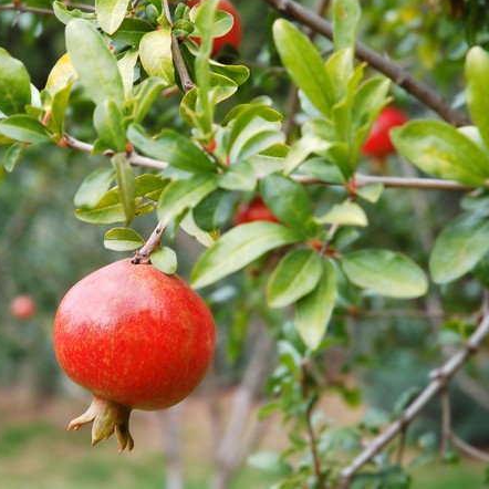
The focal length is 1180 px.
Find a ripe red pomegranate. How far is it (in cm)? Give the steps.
Location: (132, 344)
Edge pixels: (94, 444), (156, 269)
Size in pixels = √((156 - 94)² + (444 - 269)²) = 186 px
True size ≈ 9.5 cm
Distance from the camera = focal length · true size / size in pixels = 1180 · 9.5 / 186 = 60.3 cm
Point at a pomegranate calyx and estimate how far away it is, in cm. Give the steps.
Location: (106, 422)
Edge pixels: (85, 412), (133, 438)
Size in pixels = √((133 - 85)² + (438 - 412)²) = 55 px
True size ≈ 3.0 cm
Distance from the camera = focal length · true size / size in pixels = 1180 · 3.0 / 55 = 64.4 cm
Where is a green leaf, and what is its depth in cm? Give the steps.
Location: (239, 250)
Edge pixels: (190, 276), (285, 227)
Size in pixels = √((285 - 190)² + (276 - 227)²) = 107 px
True size ≈ 4.8 cm
Distance from the camera = focal length · true size / size in pixels = 1180 · 4.8 / 107 = 52.9 cm
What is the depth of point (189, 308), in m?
0.611
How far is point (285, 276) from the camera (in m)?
0.533
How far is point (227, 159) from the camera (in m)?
0.556
